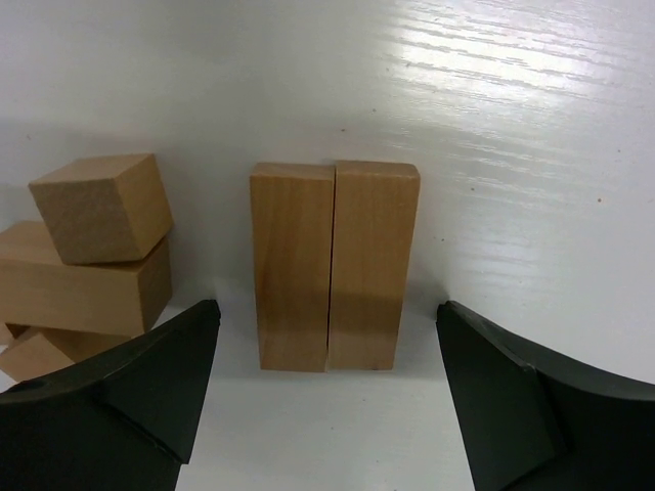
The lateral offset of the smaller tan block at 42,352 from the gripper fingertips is 0.10 m left.
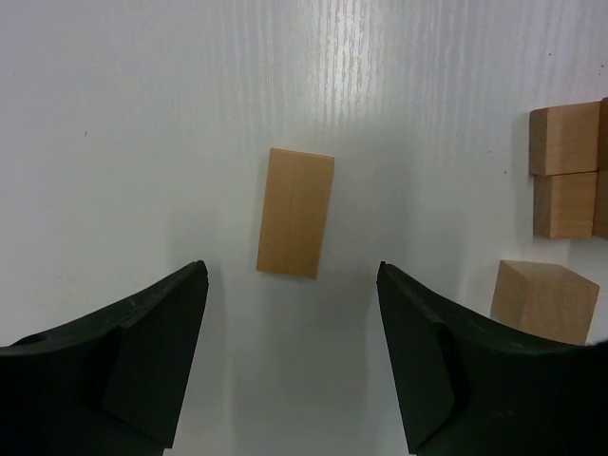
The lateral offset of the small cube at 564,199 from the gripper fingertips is 0.10 m right.
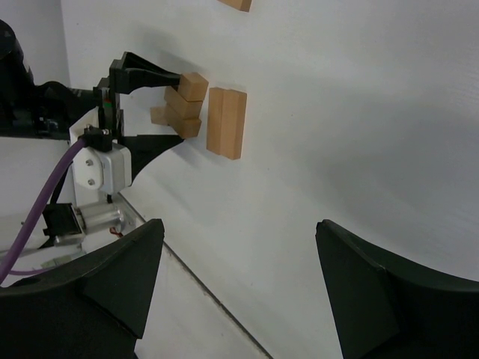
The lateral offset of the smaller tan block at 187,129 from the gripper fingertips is 0.07 m left.
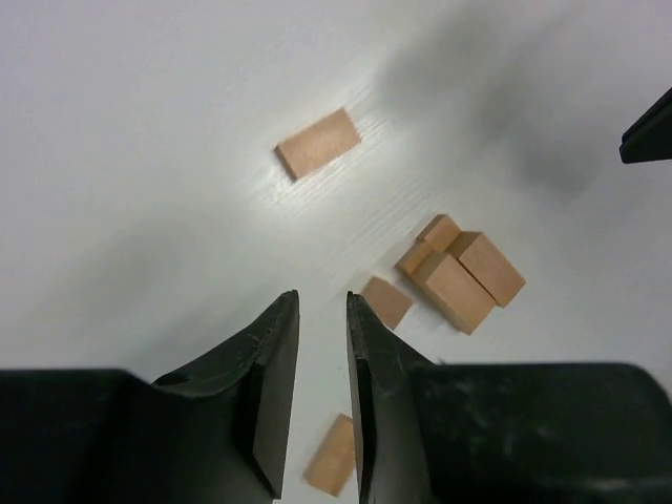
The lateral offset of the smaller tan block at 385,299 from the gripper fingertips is 0.04 m right.
